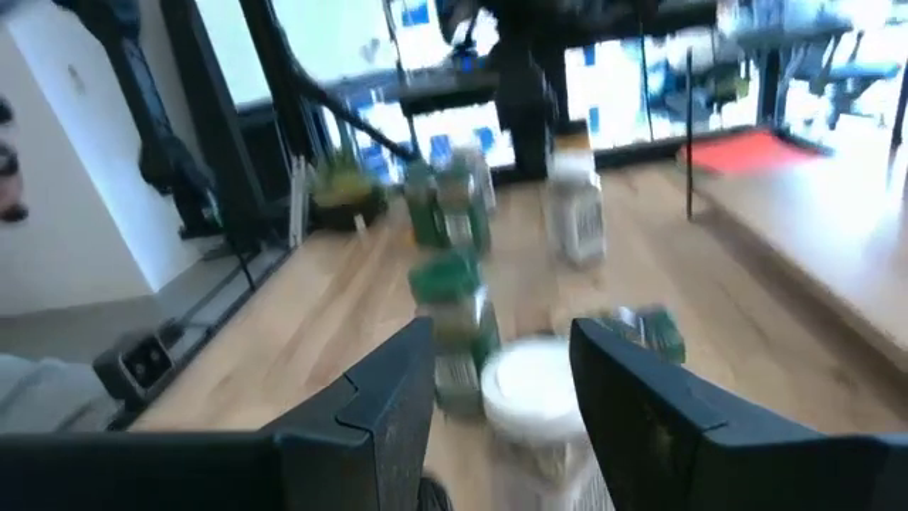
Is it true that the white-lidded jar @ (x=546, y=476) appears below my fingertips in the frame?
yes
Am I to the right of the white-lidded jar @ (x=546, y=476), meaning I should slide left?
no
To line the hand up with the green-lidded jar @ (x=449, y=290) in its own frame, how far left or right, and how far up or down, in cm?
left by 1.9, then down by 5.4
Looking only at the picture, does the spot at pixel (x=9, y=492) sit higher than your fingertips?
no
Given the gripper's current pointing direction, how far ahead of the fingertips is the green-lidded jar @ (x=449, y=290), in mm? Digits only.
144
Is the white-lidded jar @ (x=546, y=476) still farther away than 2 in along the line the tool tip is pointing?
no
